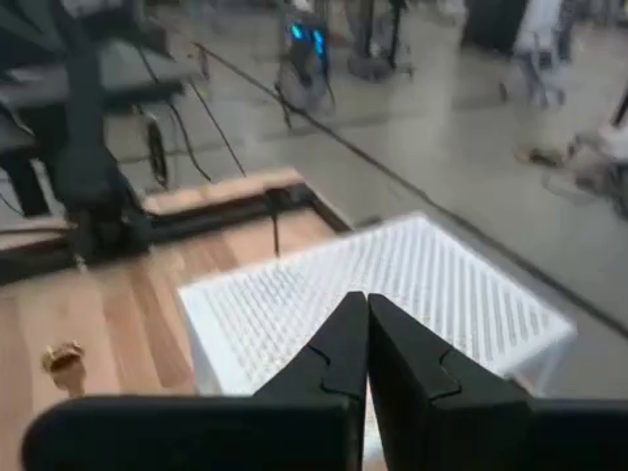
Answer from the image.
Depth reading at the spot at (x=455, y=187)? Tell me briefly. Somewhere near 2.75 m.
Please identify which of the spot at (x=592, y=143) and the spot at (x=382, y=425) is nearest the camera. Answer in a sentence. That's the spot at (x=382, y=425).
What's the distance from my viewpoint to the spot at (x=359, y=228)? Tell me briefly. Close to 0.78 m.
Which has the lower depth value, the spot at (x=221, y=408) or the spot at (x=572, y=198)? Answer in a sentence. I'd say the spot at (x=221, y=408).
Could you estimate how far the spot at (x=531, y=172) is from the camera? Tell me briefly. Looks like 2.99 m.
If you measured straight from the spot at (x=572, y=198) to the spot at (x=592, y=143) with a ruler, what would you get? Tell me briefly. Estimated: 0.72 m.
